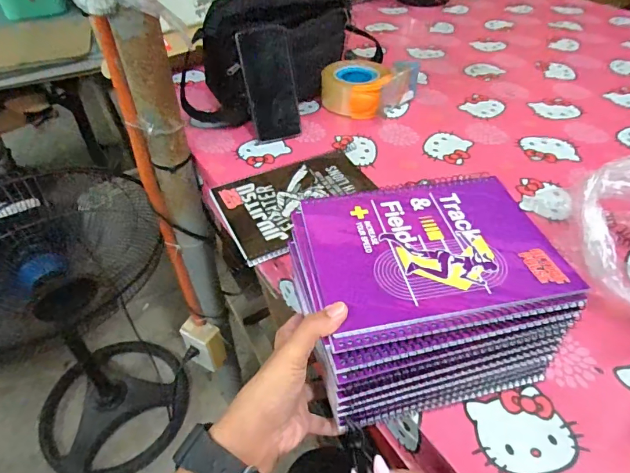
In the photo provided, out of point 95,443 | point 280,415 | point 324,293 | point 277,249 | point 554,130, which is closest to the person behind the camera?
point 280,415

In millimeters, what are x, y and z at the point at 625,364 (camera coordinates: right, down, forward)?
(294, 121, 400)

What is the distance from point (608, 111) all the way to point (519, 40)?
1.100 feet

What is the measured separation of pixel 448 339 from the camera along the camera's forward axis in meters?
0.309

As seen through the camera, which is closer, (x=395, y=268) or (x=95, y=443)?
(x=395, y=268)

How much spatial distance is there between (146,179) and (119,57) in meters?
0.181

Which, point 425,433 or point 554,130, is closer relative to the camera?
point 425,433

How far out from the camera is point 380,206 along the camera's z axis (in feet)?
1.280

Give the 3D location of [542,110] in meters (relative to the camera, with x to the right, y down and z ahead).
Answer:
(0.392, -0.217, 0.731)

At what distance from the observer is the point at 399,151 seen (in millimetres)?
655

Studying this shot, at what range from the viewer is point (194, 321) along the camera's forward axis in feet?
2.912

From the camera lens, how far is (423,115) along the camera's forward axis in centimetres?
73.7

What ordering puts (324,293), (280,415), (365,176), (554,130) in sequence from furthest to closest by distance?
(554,130) → (365,176) → (324,293) → (280,415)

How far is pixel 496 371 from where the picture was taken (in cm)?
35.1

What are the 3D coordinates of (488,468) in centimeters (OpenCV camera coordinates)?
(13.9, 18.7, 33.6)

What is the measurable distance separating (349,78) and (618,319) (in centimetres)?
54.0

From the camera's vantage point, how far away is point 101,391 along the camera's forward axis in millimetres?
1156

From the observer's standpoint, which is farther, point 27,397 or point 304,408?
point 27,397

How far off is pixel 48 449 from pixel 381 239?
1.240 meters

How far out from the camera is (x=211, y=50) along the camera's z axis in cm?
66.8

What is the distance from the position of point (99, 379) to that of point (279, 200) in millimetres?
976

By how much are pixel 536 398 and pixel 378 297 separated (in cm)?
18.8

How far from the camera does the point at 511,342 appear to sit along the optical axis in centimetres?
32.8
